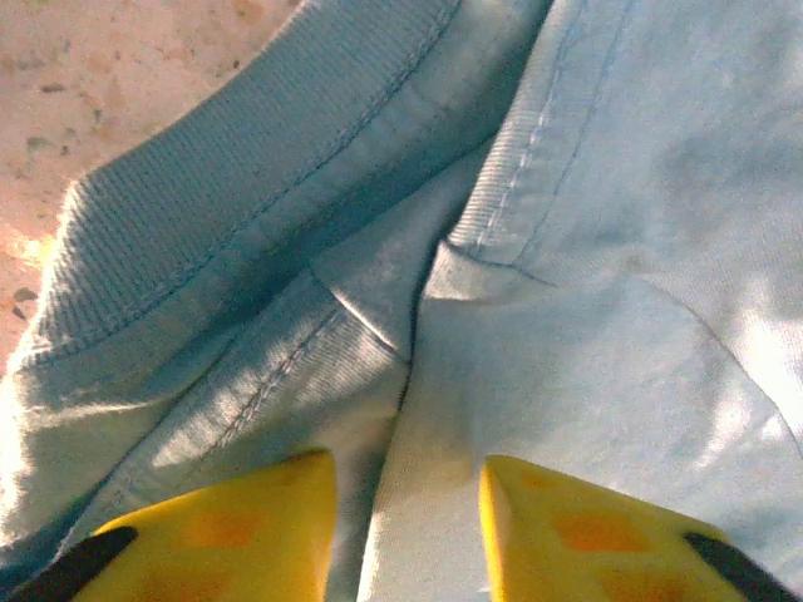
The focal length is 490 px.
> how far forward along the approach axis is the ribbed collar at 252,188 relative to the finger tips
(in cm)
Around 0.6 cm forward.
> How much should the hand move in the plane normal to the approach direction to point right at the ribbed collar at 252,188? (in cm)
The gripper should go 2.4 cm left and 5.4 cm up.
